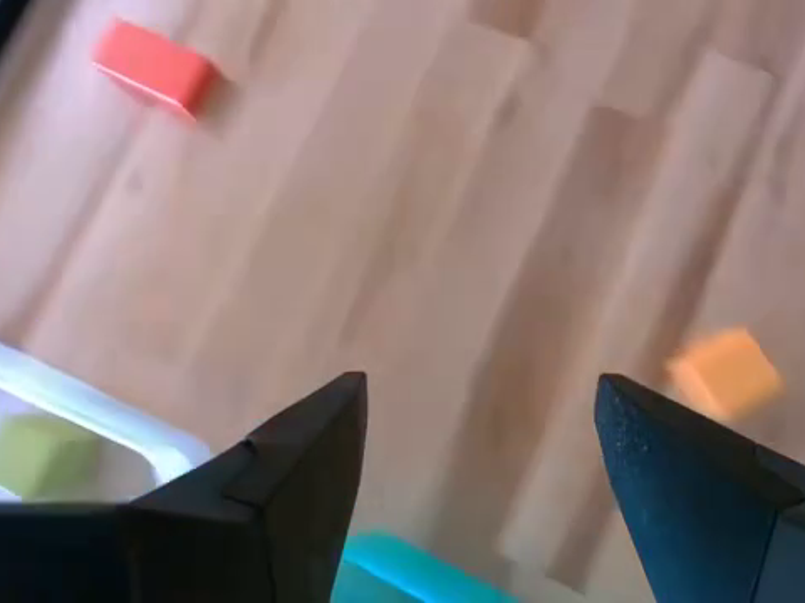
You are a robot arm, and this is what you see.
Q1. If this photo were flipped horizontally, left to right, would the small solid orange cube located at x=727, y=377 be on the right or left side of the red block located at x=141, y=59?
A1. left

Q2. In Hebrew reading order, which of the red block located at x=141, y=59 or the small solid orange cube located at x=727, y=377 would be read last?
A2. the red block

